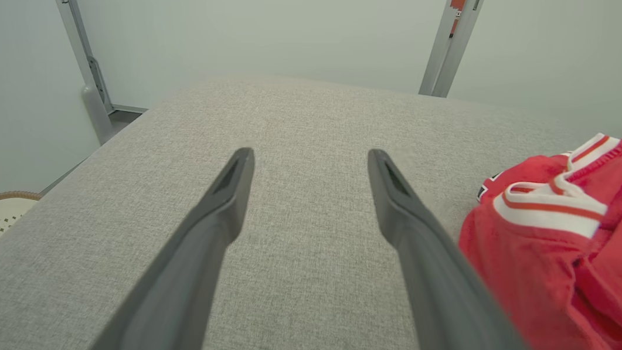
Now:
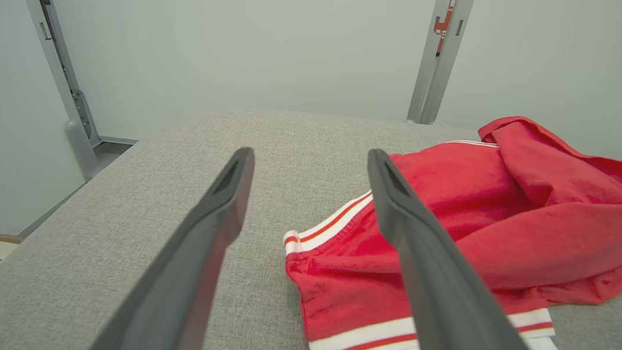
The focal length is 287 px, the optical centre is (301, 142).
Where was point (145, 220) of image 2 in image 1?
[171, 169]
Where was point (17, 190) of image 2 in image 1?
[37, 151]
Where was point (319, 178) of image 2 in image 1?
[335, 139]
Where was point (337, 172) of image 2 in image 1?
[353, 134]
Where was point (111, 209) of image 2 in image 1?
[137, 160]
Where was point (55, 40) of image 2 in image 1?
[71, 5]
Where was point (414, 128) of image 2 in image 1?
[428, 99]
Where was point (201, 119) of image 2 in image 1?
[218, 84]
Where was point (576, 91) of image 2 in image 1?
[591, 73]
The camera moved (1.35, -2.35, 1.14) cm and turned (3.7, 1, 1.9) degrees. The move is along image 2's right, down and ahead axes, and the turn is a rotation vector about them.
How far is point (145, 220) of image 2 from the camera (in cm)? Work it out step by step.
In image 1: (171, 169)
Lens distortion: small
With the camera's turn undone = (171, 169) rotated by (-3.7, -1, -1.9) degrees = (165, 193)
Shift in y = 193 - 220 = -27 px
Pixels from centre = 193 - 142 = 51 px
Depth = (focal length · move down - pixels from centre · move ahead) / shift = (287 · (-2.35) - 51 · 1.14) / (-27) = (-674.45 - 58.14) / (-27) = -732.59 / (-27) = 27.1 cm
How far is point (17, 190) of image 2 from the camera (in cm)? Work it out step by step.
In image 1: (37, 151)
Lens distortion: too large to triangulate
Depth ≈ 55.3 cm
